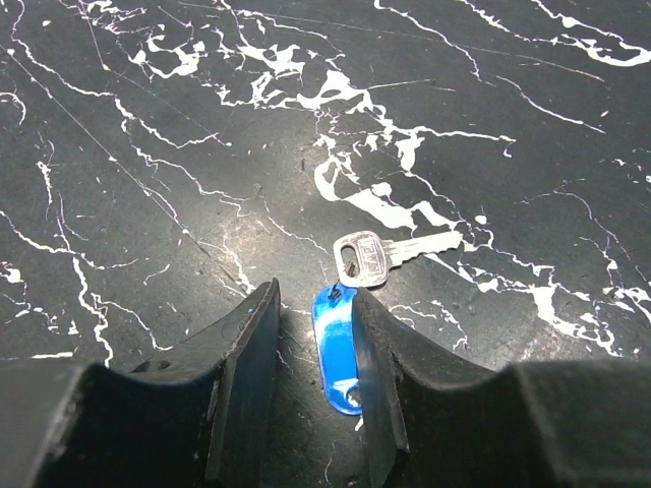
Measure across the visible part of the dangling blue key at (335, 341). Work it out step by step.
Actual size ≈ 4.5 cm
Endpoints: (333, 286), (339, 411)
Apparent size = √((339 − 333)² + (411 − 286)²) = 125 px
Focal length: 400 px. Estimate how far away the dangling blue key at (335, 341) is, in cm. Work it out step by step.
Depth = focal length × actual size / apparent size = 400 × 4.5 / 125 = 14.4 cm
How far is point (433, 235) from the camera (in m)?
0.165
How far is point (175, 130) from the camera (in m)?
0.198
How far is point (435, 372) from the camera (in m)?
0.071
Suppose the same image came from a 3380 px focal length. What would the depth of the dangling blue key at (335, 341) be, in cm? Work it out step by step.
Depth = focal length × actual size / apparent size = 3380 × 4.5 / 125 = 121.7 cm
